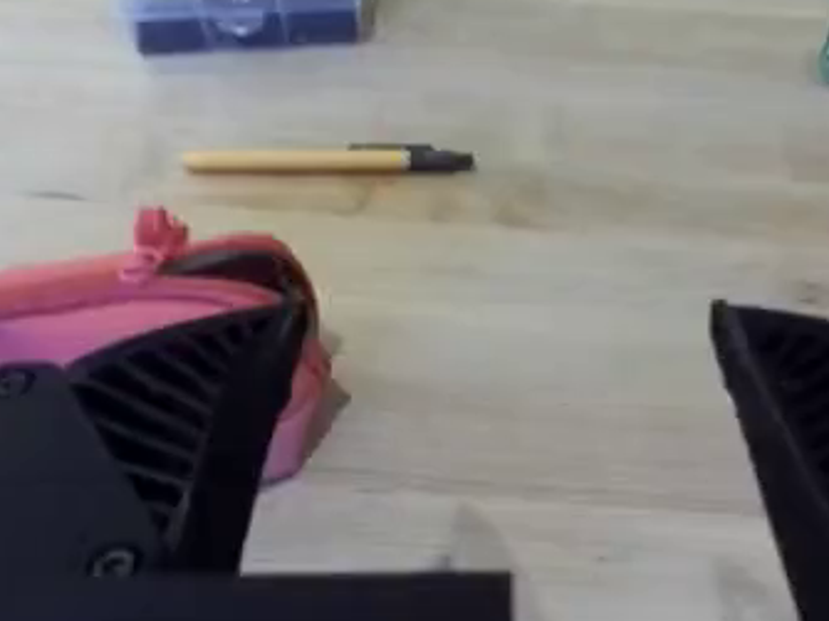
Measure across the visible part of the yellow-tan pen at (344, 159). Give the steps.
Actual span ≈ 14.5 cm
Edge pixels: (184, 159), (473, 159)
Apparent span = 473 - 184 = 289 px
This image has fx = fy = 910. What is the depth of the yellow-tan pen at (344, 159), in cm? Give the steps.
Depth = focal length · actual span / apparent span = 910 · 14.5 / 289 = 45.7 cm
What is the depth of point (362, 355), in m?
0.392
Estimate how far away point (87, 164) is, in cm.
45.7
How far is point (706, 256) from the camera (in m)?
0.432
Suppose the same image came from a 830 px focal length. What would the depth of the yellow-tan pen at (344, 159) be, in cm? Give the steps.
Depth = focal length · actual span / apparent span = 830 · 14.5 / 289 = 41.6 cm
